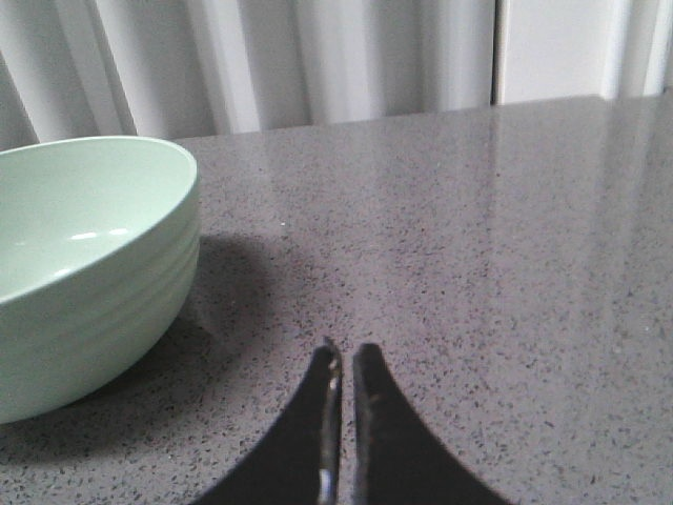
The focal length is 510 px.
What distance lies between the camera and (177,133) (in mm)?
656

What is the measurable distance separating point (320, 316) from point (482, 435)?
0.12 meters

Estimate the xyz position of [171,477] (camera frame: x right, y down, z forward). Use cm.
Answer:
(-7.3, 10.2, 22.4)

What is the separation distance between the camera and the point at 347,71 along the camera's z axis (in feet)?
2.03

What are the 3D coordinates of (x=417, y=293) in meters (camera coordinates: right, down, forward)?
(0.048, 0.032, 0.318)

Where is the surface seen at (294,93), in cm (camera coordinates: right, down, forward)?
(-5.7, -18.5, 64.2)

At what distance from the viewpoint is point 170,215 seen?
0.23 meters

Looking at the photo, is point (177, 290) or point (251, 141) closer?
point (177, 290)

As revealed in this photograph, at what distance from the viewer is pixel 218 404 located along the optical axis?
0.26 metres

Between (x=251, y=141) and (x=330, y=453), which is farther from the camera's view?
(x=251, y=141)

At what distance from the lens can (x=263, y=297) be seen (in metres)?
0.33

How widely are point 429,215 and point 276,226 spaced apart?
0.400 feet

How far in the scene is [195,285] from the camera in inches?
13.84

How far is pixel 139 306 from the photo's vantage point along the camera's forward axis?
22.6 cm

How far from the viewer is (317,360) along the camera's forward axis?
105mm

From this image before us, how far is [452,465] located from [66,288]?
17.1 cm

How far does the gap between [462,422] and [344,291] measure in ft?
0.39

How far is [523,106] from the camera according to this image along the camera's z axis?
1.976 ft

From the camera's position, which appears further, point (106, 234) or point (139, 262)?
point (106, 234)

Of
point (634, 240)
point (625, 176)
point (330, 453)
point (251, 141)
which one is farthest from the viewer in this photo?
point (251, 141)

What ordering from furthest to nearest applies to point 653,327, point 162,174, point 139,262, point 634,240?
1. point 634,240
2. point 162,174
3. point 653,327
4. point 139,262

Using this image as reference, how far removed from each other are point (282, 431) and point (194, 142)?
22.94 inches

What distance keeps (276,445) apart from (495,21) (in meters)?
0.60
